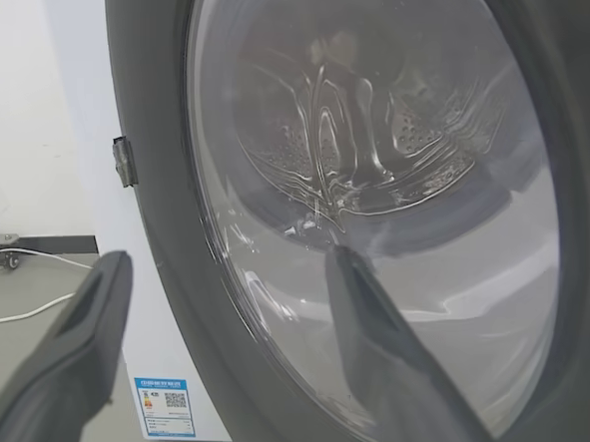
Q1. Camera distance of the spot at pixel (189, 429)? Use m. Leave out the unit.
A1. 0.650

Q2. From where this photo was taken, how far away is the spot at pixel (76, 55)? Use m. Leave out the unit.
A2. 0.429

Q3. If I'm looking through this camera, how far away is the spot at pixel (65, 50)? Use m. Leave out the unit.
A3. 0.428

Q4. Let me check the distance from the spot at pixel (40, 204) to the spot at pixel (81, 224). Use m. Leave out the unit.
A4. 0.110

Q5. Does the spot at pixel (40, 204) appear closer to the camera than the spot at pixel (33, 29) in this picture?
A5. No

